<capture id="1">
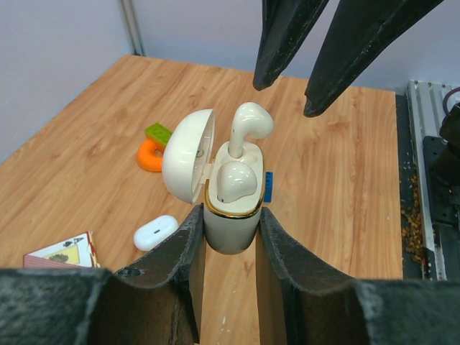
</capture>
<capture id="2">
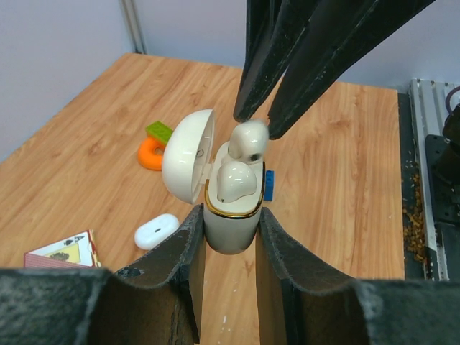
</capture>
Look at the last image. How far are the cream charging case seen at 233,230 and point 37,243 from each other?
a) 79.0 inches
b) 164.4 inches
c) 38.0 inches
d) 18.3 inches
d
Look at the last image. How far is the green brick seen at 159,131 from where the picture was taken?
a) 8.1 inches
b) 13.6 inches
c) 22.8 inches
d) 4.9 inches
c
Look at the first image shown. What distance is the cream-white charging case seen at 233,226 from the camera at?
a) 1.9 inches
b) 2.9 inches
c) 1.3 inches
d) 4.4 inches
d
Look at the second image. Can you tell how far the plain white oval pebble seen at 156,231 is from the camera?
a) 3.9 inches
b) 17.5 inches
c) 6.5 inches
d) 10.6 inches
b
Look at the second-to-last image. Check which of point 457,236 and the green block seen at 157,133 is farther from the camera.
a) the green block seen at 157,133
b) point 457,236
a
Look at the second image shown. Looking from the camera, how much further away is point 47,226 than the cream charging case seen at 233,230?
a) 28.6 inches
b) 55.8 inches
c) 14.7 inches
c
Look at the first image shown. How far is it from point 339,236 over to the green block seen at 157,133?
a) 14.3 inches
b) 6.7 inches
a
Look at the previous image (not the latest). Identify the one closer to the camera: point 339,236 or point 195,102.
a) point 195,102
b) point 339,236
b
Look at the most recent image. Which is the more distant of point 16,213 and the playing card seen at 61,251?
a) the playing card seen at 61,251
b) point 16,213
b
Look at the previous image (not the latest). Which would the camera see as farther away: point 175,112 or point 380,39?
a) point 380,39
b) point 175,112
b
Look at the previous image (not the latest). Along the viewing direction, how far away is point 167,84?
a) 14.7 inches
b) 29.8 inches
b
